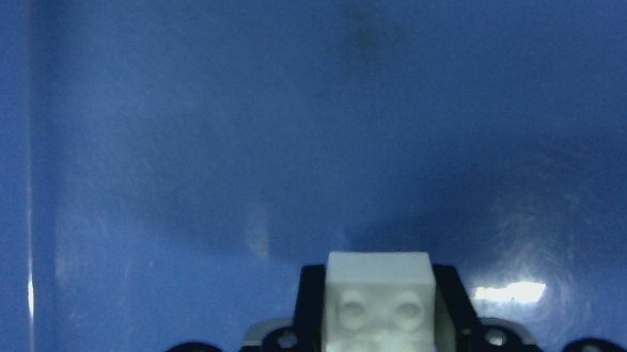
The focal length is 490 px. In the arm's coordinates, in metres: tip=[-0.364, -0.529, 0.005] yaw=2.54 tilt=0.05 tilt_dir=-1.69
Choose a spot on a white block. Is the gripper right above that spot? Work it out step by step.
White block: at (379, 304)
Where the gripper would land: (382, 290)
Offset right in the picture ≈ -0.002 m
Offset up in the picture ≈ 0.002 m
Picture right, in the arm's axes = (cos(yaw), sin(yaw)) = (cos(2.54), sin(2.54)) = (-0.824, 0.566)
Picture up, in the arm's axes = (-sin(yaw), cos(yaw)) = (-0.566, -0.824)
Move = offset right × picture right + offset up × picture up = -0.002 × (-0.824, 0.566) + 0.002 × (-0.566, -0.824) = (0.001, -0.003) m
Target = tip + move = (-0.364, -0.529) + (0.001, -0.003) = (-0.363, -0.532) m
Distance to move = √(0.001² + (-0.003)²) = 0.003 m
Lined up (within 0.02 m)? 0.003 < 0.02, so yes
